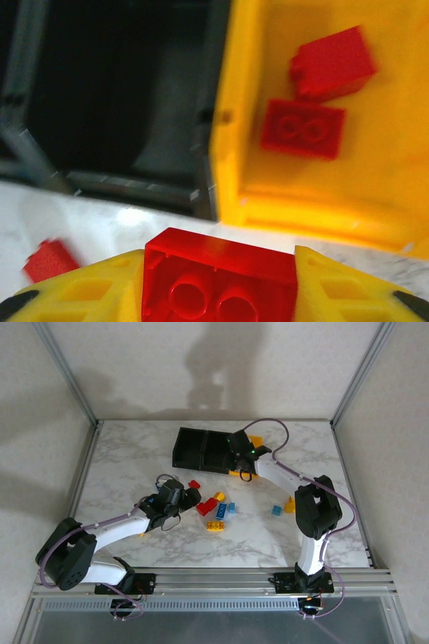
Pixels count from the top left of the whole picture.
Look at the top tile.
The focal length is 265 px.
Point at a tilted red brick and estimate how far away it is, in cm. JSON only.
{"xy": [332, 64], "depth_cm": 15.7}
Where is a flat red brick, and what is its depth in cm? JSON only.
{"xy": [303, 128], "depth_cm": 16.8}
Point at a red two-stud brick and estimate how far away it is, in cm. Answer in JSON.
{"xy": [220, 278], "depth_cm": 8.2}
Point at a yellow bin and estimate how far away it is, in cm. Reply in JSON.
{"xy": [402, 168], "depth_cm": 17.2}
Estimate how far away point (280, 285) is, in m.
0.077
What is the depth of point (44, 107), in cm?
15.5
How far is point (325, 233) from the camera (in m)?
0.151
